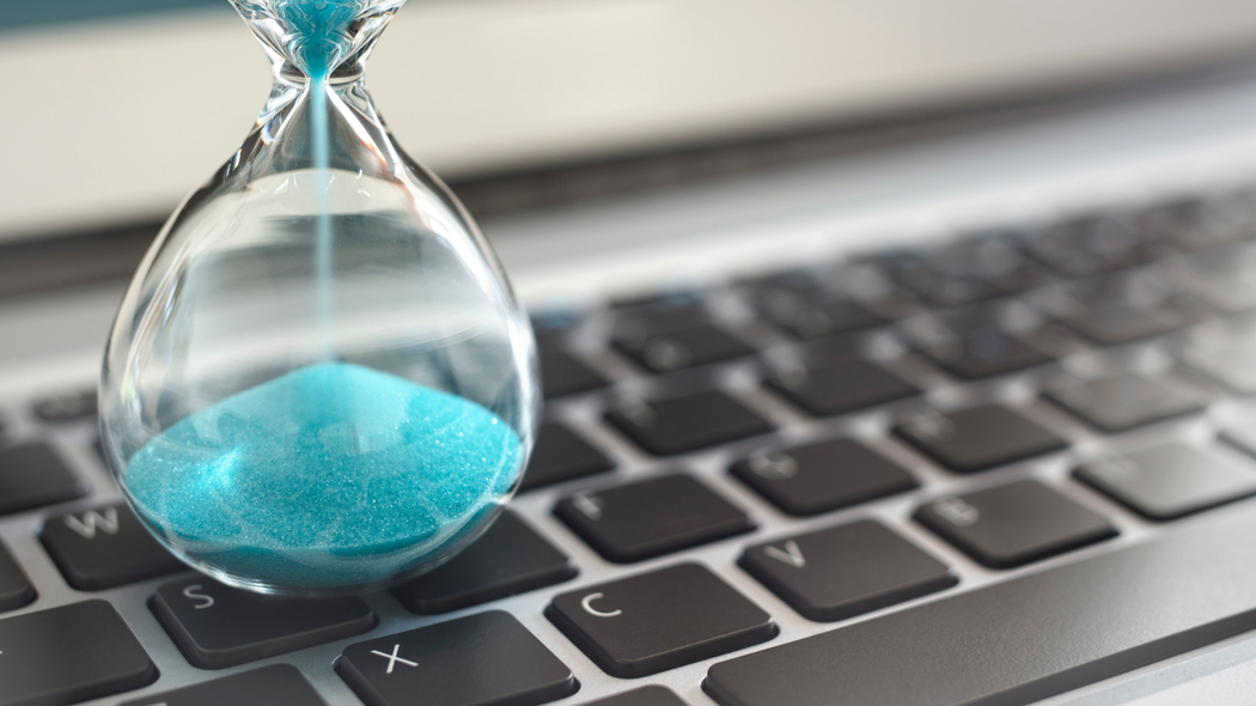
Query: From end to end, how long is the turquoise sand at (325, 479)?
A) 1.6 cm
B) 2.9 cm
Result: B) 2.9 cm
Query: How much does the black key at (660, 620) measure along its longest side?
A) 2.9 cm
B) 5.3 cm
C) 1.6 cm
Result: C) 1.6 cm
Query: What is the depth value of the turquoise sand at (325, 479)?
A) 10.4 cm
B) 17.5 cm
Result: B) 17.5 cm
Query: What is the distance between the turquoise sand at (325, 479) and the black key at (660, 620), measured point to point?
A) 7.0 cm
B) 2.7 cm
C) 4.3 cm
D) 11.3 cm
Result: B) 2.7 cm
